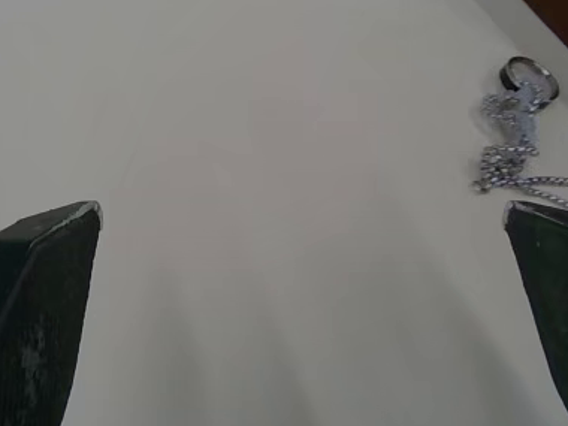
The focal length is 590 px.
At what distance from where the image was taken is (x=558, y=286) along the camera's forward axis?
89 mm

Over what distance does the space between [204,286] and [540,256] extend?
9.9 centimetres

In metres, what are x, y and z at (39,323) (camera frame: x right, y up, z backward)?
(-0.030, -0.014, -0.073)

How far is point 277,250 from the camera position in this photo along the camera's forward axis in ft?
0.59

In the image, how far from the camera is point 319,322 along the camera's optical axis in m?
0.17

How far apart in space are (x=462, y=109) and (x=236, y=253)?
102mm

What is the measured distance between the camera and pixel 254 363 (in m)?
0.16

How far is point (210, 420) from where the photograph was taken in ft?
0.49

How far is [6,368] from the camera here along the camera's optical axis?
64 mm

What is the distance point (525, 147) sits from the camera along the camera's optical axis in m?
0.21

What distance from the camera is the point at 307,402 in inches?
6.16

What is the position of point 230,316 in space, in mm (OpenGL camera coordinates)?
(-15, -28, -166)

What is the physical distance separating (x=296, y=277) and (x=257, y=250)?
1.4 cm

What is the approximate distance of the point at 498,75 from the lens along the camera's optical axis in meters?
0.23

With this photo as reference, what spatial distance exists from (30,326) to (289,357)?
10.1 centimetres

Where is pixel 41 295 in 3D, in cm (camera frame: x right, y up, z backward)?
(-3.0, -1.0, -7.3)
